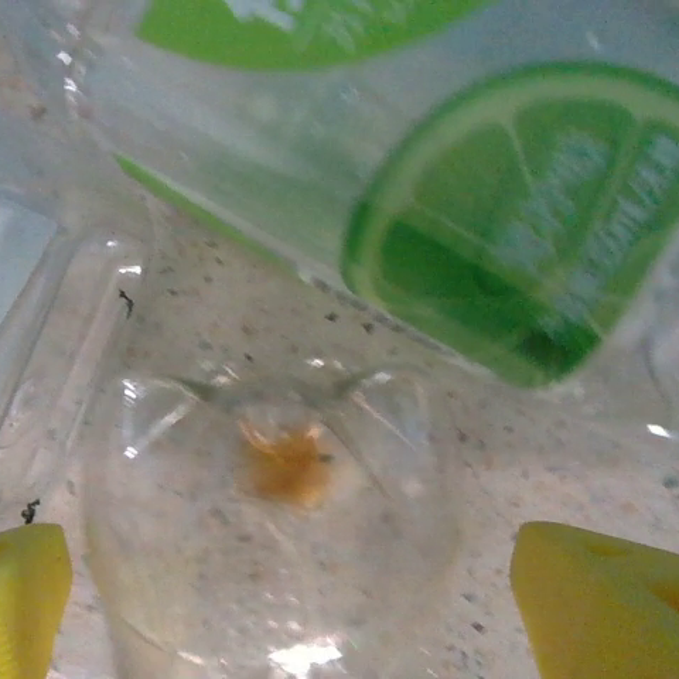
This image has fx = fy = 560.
Say whether the arm needs to shift left or right to align with the lime-labelled bottle.
right
Checking: how far is the lime-labelled bottle from my camera right now? (Unit: centimetres)
around 6.8 centimeters
